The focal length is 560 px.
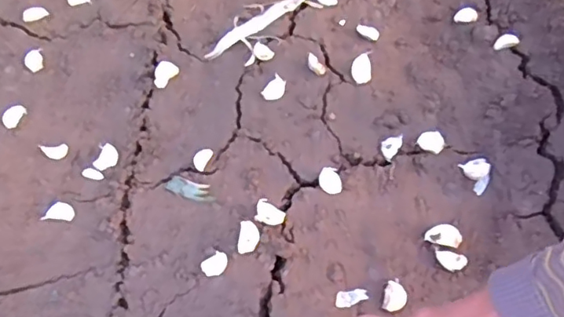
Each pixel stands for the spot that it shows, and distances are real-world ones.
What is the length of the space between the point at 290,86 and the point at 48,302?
40.2 cm

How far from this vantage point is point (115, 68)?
0.82 m

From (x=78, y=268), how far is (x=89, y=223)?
59 millimetres

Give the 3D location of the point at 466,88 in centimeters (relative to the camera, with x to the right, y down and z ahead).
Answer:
(25.6, -9.8, 77.1)

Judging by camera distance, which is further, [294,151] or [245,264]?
[294,151]

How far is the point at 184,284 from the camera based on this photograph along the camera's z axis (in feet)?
2.07

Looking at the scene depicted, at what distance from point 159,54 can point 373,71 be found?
313 mm

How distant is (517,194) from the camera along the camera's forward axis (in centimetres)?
66.8

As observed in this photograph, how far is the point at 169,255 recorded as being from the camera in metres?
0.65

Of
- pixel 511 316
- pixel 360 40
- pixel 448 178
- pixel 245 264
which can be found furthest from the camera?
pixel 360 40

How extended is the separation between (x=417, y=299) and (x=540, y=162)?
23.2 centimetres

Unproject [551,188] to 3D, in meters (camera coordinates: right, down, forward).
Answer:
(0.323, 0.036, 0.666)

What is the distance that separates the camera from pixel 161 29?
846 mm

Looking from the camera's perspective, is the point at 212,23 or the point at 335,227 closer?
the point at 335,227

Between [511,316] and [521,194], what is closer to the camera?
[511,316]

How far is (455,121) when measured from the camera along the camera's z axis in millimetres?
745

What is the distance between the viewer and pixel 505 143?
2.332 ft

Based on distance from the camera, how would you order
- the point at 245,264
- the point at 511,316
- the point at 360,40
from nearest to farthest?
1. the point at 511,316
2. the point at 245,264
3. the point at 360,40

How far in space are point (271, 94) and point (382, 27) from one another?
21.8cm

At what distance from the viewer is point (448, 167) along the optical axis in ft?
2.32

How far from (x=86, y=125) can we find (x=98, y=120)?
0.060ft

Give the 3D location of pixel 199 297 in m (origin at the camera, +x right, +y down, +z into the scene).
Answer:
(-0.092, 0.155, 0.619)

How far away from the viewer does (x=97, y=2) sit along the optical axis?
88.0 cm
